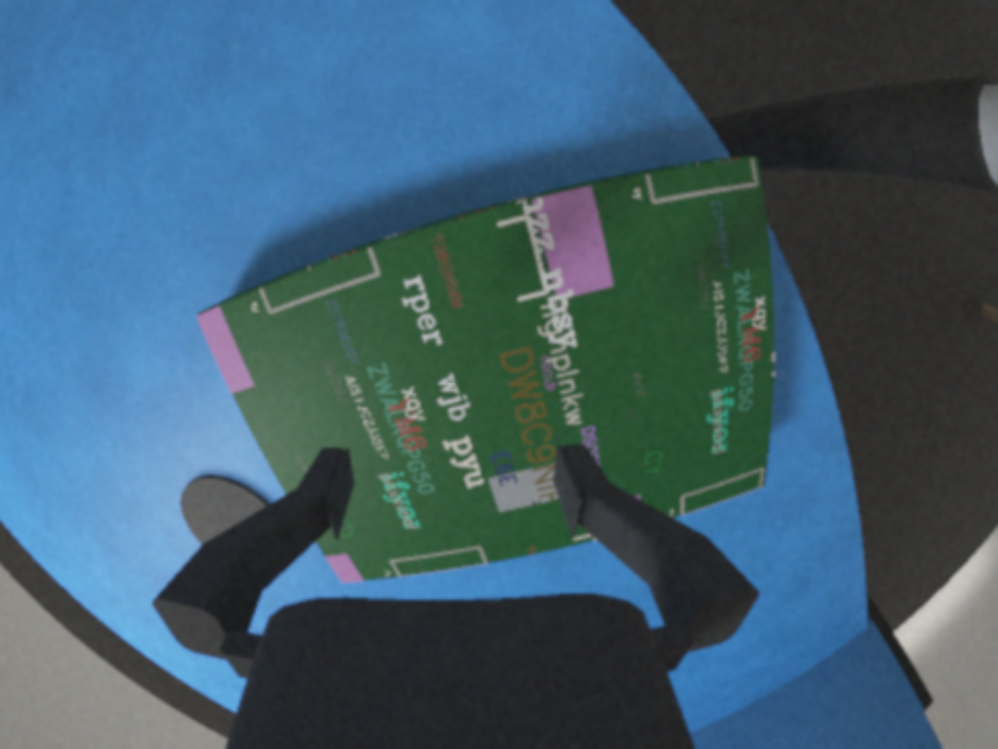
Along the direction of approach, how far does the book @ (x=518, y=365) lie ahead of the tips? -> 5.5 cm
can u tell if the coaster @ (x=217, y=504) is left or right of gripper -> Left
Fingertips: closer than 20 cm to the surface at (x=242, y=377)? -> Yes
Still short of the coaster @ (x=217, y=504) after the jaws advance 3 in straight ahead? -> Yes
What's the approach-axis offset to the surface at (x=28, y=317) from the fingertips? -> 10.5 cm
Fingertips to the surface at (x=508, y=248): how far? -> 8.1 cm
